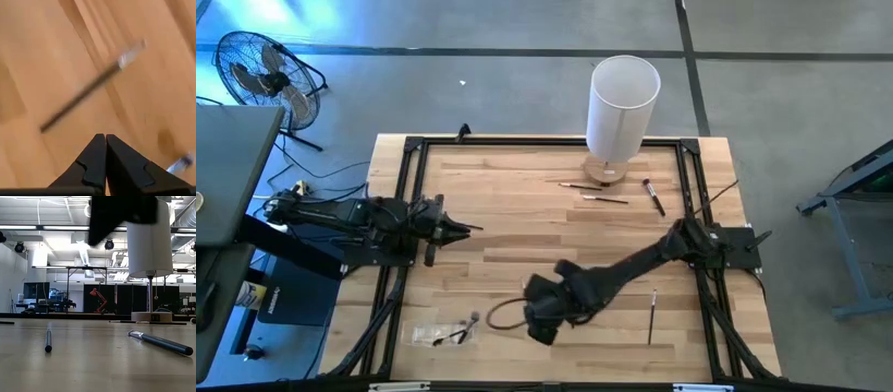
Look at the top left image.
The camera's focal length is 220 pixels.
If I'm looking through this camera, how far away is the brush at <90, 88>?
Around 220 mm.
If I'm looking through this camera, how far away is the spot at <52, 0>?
Around 228 mm.
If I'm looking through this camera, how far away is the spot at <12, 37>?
Around 223 mm.
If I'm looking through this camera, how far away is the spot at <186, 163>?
Around 214 mm.
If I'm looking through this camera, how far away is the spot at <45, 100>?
Around 217 mm.
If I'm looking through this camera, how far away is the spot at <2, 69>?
Around 219 mm.
